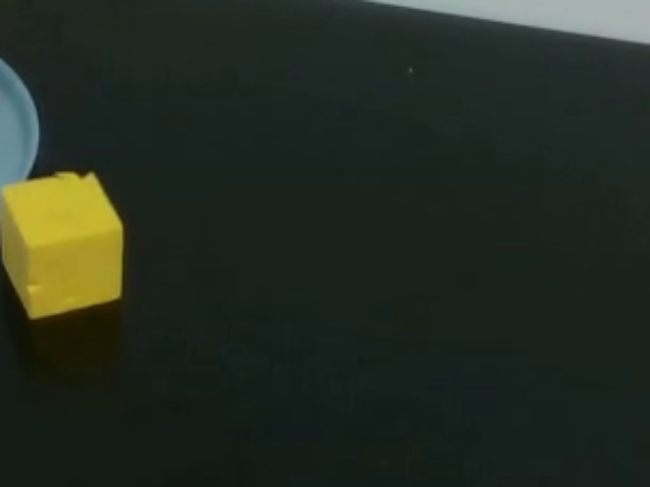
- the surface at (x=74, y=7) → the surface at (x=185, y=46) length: 47 millimeters.
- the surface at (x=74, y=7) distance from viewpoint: 499 millimeters.
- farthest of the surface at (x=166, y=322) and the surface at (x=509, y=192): The surface at (x=509, y=192).
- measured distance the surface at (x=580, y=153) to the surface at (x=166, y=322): 181 millimeters.
